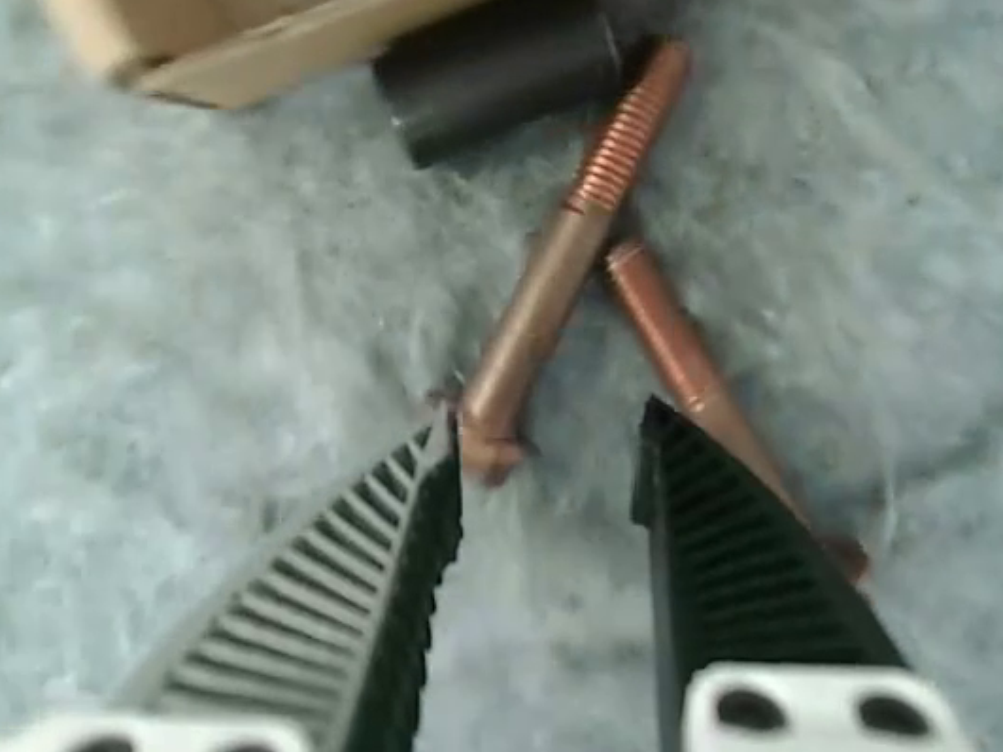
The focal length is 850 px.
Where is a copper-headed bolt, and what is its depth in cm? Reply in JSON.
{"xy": [563, 256], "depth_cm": 13.4}
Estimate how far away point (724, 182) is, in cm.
13.7
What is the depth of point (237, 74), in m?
0.115
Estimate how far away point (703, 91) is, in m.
0.136
